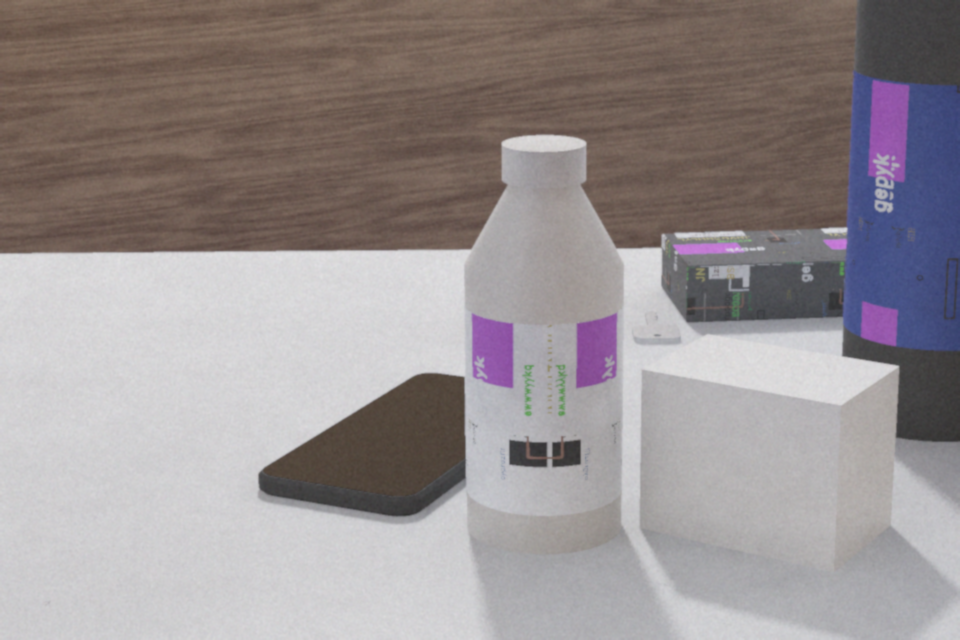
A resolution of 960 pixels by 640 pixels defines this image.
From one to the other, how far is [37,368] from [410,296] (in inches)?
8.33

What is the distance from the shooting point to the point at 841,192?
3.796m

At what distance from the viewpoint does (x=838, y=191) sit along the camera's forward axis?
3792 millimetres

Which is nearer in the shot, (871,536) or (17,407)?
(871,536)

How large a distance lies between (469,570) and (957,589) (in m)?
0.170

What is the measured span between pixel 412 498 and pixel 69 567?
0.428 ft

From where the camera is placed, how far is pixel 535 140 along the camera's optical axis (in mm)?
711

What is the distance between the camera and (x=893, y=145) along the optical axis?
80.5cm

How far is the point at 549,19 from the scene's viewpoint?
11.122 ft

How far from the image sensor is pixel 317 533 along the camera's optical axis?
739 mm

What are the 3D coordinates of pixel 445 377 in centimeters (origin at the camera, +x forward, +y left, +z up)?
(89.4, 1.6, -2.6)

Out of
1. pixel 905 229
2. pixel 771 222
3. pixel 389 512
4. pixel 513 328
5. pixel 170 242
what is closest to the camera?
pixel 513 328

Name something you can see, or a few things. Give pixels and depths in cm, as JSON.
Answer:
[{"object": "bottle", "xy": [544, 360], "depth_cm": 69.7}, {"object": "box", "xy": [755, 274], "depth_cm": 100.0}]

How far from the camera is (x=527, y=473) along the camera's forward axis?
2.330 ft

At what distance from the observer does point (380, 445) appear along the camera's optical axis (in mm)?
807

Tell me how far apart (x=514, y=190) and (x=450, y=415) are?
167 millimetres

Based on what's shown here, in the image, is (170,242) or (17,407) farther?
(170,242)

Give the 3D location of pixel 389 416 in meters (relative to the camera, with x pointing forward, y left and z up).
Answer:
(0.842, 0.038, -0.041)
